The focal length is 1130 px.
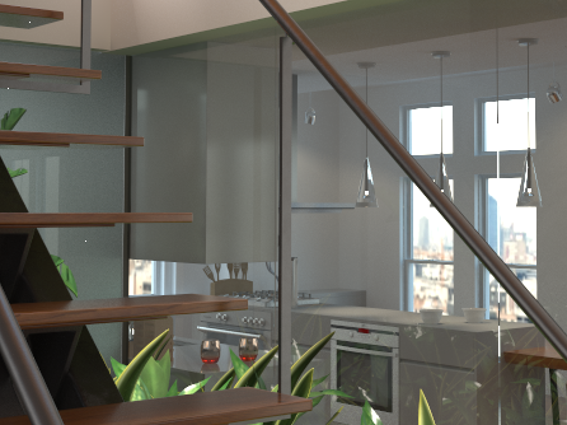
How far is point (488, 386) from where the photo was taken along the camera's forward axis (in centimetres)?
364

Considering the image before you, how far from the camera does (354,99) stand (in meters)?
1.95

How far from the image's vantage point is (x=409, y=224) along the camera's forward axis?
393 centimetres

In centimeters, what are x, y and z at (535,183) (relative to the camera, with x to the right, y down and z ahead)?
(79, -9, 348)

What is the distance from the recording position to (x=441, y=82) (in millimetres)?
3803

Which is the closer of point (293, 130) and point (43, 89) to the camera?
point (43, 89)

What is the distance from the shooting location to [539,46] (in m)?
3.46

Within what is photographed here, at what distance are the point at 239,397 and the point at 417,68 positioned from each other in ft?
6.85

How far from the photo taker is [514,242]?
3.55 metres

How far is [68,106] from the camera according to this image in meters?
5.31

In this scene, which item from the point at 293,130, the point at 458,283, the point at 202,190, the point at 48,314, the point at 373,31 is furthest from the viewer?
the point at 202,190

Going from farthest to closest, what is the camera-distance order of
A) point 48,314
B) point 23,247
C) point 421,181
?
point 23,247 > point 48,314 > point 421,181

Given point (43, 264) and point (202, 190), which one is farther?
point (202, 190)

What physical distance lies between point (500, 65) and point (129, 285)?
98.9 inches

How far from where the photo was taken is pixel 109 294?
546 cm

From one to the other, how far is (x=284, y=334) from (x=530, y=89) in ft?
5.56

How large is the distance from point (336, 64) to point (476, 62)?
73 cm

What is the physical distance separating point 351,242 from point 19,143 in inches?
79.0

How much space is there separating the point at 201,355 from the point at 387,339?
47.5 inches

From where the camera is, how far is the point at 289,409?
201cm

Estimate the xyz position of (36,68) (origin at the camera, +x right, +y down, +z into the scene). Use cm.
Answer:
(-55, -33, 257)

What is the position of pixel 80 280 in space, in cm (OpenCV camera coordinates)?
(-94, 31, 537)

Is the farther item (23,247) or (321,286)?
(321,286)
